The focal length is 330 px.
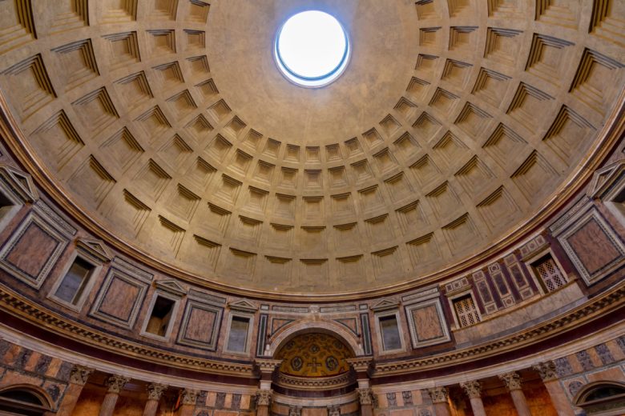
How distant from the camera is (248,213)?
72.2ft

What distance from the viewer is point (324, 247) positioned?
73.4 ft

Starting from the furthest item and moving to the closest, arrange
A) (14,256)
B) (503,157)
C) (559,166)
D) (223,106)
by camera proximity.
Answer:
1. (223,106)
2. (503,157)
3. (559,166)
4. (14,256)

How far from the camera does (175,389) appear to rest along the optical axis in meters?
15.2

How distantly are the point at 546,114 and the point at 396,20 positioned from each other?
29.3 ft

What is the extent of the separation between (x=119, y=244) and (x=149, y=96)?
26.1 feet

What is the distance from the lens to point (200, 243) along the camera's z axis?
2025cm

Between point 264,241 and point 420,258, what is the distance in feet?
33.0

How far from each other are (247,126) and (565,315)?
1896cm

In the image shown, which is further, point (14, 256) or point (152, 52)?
point (152, 52)

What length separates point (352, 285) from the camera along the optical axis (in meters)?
21.0

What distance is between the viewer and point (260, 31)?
18.8m

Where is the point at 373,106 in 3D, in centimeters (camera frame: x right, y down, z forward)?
(391, -652, 2083)

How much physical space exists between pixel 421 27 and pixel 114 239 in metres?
19.2

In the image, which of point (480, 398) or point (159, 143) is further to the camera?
point (159, 143)

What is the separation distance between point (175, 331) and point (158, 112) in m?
11.8

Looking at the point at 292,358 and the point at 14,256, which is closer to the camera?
the point at 14,256

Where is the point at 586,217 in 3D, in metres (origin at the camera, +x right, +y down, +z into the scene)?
(10.84, 0.36, 12.89)

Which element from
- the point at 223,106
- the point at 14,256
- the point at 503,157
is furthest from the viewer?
the point at 223,106

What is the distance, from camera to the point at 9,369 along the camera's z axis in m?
10.8

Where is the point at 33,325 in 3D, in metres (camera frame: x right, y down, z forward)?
(-10.15, 4.27, 11.87)

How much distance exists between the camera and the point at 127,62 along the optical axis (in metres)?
16.0

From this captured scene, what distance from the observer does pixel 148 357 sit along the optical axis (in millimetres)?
14852
